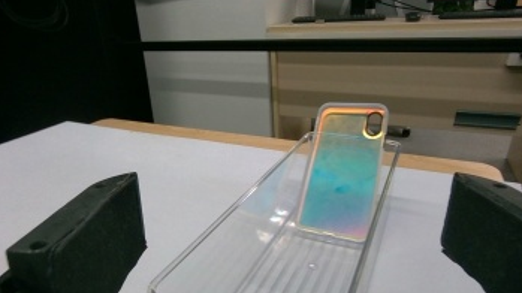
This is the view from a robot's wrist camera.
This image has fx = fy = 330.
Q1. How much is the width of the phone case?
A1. 0.068 meters or so.

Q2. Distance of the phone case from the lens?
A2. It's about 0.317 meters away.

